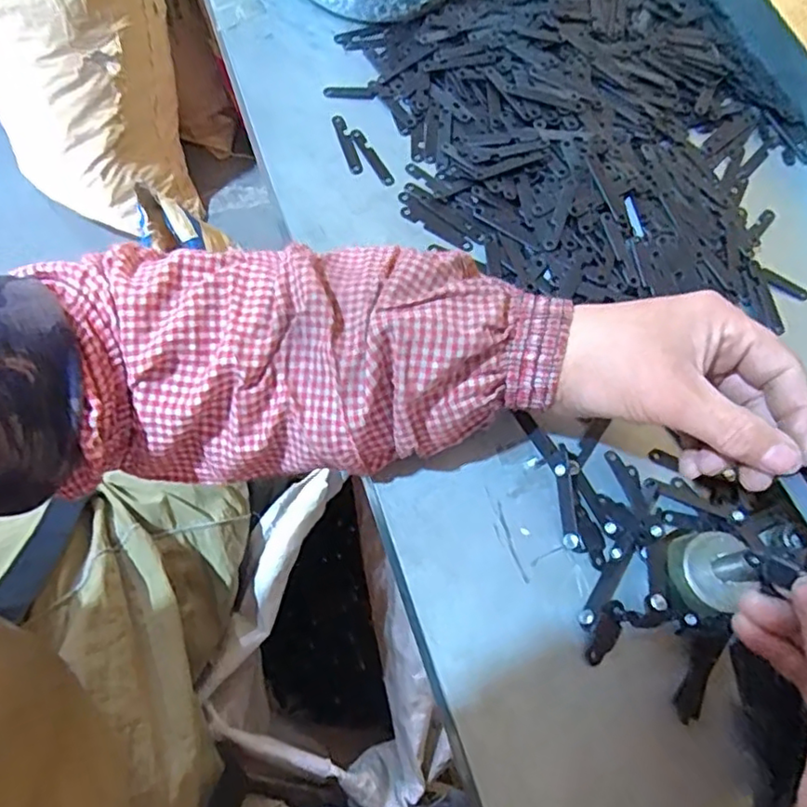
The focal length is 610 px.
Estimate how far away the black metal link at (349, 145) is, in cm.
42.2
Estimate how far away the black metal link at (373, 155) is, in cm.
42.0
